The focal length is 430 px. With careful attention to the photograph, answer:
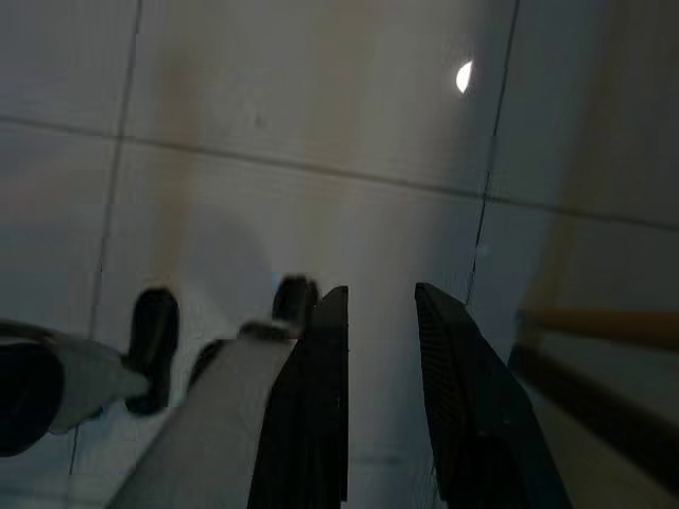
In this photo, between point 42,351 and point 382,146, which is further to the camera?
point 382,146

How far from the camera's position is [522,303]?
2.238 ft

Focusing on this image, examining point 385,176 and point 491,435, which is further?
point 385,176

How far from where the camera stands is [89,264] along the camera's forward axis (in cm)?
66.1

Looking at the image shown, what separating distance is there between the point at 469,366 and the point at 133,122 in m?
0.71

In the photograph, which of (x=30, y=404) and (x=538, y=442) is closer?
(x=538, y=442)

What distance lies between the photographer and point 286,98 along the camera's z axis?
65.8 cm

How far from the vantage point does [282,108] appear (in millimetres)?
658

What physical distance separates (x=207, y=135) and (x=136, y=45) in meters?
0.18

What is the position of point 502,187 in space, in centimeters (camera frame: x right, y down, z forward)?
(25.5, -10.3, 68.4)

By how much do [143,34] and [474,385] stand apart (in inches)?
29.84

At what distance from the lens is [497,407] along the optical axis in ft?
0.23

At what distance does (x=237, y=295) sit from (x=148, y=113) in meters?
0.31

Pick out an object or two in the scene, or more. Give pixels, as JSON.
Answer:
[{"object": "table leg", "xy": [599, 323]}]

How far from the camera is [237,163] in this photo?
0.66 metres

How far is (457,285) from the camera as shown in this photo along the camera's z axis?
2.218 ft

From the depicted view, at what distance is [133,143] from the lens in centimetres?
65.6

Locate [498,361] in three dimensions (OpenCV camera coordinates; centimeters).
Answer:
(2.8, 2.0, 7.8)
